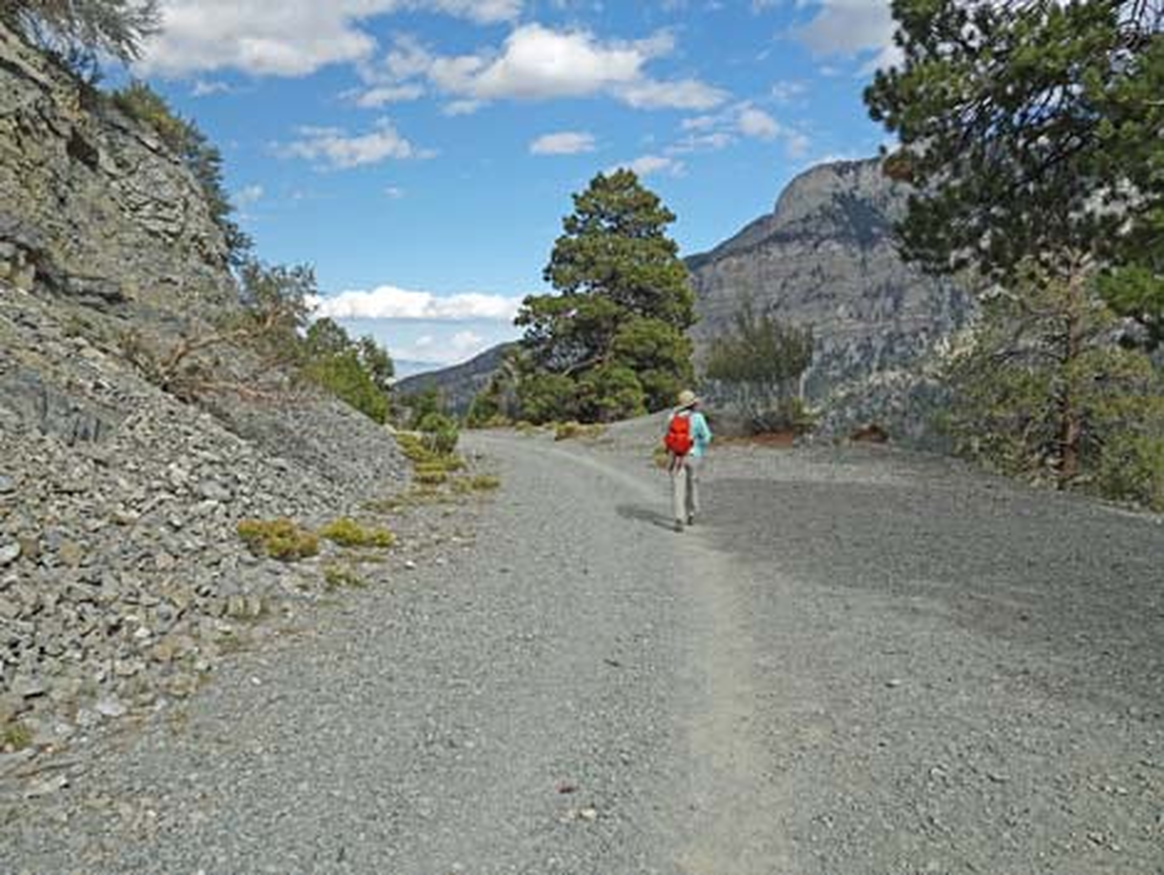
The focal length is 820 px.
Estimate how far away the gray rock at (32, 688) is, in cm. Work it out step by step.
Edge pixels: (11, 688), (49, 688)
Actual size ≈ 25.4 cm
Size in pixels = 49 - 11 = 38 px
Distance = focal length * actual size / size in pixels = 820 * 25.4 / 38 = 548.1 cm
